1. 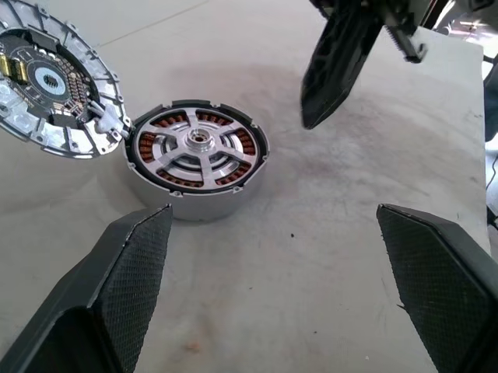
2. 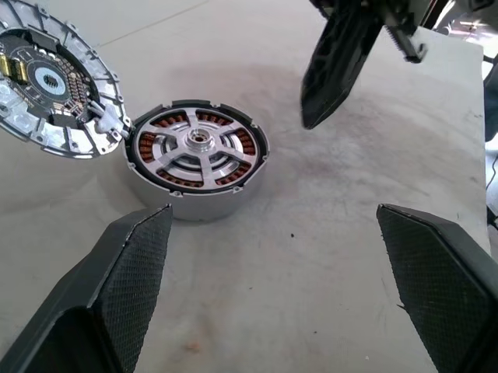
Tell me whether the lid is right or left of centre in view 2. left
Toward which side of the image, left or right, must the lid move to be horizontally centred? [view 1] right
